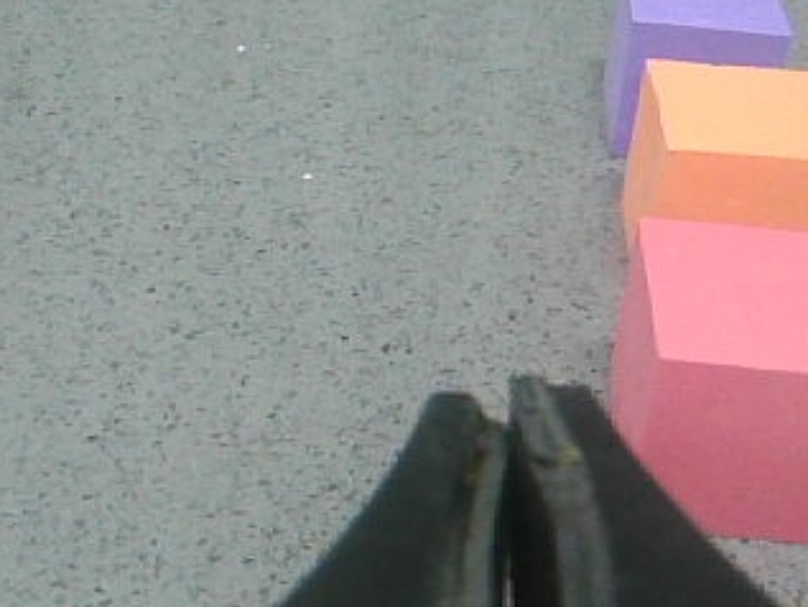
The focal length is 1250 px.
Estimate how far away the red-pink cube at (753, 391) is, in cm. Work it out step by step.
Actual size ~ 8.2 cm
Opposite edges: (740, 537), (769, 229)
Size in pixels = sqrt((769 - 740)**2 + (537 - 229)**2) = 309 px
Distance = focal length * actual size / size in pixels = 1250 * 8.2 / 309 = 33.2 cm
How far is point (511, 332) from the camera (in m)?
0.395
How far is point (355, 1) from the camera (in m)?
0.583
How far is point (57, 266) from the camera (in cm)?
40.1
